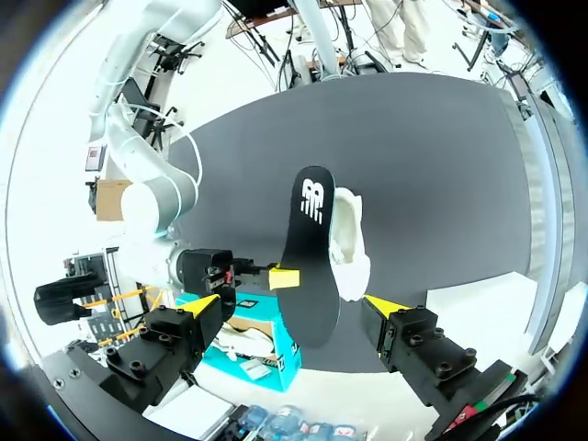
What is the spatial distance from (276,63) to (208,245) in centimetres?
131.7

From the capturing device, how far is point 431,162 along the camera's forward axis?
410mm

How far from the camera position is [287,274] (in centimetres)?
24.8

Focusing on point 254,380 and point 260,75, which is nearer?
point 254,380

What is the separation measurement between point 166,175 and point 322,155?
1.318 ft

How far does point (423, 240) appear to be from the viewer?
0.430 m

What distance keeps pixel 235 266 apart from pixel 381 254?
38.5 centimetres

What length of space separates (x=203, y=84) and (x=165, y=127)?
705 millimetres

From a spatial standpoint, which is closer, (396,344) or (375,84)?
(396,344)

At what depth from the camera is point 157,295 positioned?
2.068 metres

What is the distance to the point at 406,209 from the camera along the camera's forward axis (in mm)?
445

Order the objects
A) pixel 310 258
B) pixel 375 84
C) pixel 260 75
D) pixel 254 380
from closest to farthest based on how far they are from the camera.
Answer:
pixel 310 258 < pixel 375 84 < pixel 254 380 < pixel 260 75

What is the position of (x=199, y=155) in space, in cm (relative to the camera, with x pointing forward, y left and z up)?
(69.4, 37.8, 28.4)

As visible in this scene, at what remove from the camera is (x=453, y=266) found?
39.4cm

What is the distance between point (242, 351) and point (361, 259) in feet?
1.673

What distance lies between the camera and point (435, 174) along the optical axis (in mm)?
408

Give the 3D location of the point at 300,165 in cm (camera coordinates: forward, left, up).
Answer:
(54.4, -2.5, 17.2)

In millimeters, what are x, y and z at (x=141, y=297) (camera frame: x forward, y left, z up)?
(2292, 2443, -1169)

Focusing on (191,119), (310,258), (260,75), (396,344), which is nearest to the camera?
(396,344)

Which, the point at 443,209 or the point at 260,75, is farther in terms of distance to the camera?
the point at 260,75

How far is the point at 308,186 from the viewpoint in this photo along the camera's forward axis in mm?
257

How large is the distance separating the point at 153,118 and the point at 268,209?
7.016ft

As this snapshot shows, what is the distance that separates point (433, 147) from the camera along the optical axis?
0.403 metres
